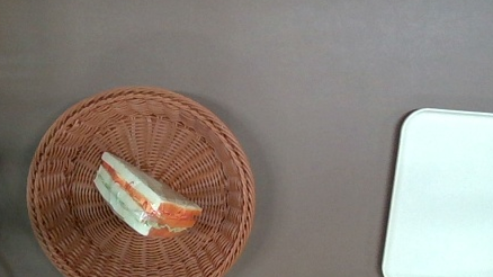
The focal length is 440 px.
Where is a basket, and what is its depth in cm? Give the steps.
Pixel: (72, 250)
Edge pixels: (26, 196), (254, 196)
Size in pixels = 254 − 26 = 228 px
Physical size ≈ 29.4 cm
Distance from the camera = focal length × physical size ÷ size in pixels = 440 × 29.4 ÷ 228 = 56.7 cm
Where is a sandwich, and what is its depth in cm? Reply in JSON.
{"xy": [146, 198], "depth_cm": 50.4}
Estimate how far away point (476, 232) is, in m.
0.64
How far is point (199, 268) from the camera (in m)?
0.61
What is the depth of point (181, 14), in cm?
57.7
